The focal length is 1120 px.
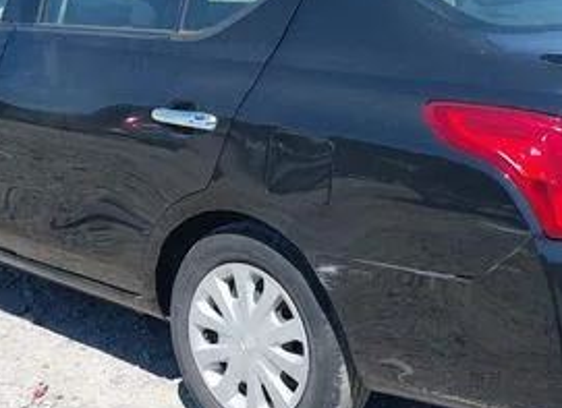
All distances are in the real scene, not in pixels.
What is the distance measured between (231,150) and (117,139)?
1.56 feet

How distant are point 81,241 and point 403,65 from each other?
4.42ft

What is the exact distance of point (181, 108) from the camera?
331 cm

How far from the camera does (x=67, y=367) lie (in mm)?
4021

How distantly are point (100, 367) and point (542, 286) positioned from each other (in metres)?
1.88

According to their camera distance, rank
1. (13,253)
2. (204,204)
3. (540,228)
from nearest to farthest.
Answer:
(540,228), (204,204), (13,253)

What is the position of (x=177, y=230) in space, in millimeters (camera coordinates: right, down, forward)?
(-314, 81, 3452)

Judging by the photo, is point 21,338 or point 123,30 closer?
point 123,30

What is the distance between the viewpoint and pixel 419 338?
115 inches

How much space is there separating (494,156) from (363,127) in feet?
1.23

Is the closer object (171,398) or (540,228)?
(540,228)

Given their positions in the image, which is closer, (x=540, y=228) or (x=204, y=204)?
(x=540, y=228)

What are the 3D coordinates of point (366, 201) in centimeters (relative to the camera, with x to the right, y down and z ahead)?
(22, -1, 291)

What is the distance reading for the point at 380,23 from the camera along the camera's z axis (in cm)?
300

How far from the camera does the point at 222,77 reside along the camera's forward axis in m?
3.24

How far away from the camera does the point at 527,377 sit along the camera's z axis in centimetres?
280

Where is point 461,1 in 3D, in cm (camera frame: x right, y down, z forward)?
(52, -58, 317)

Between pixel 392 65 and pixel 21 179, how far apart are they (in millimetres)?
1504

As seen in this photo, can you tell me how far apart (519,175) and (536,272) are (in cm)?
24

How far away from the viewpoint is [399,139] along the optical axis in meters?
2.85

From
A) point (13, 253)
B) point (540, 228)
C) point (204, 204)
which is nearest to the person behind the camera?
point (540, 228)

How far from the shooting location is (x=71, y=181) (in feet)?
12.0

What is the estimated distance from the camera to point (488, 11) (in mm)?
3161
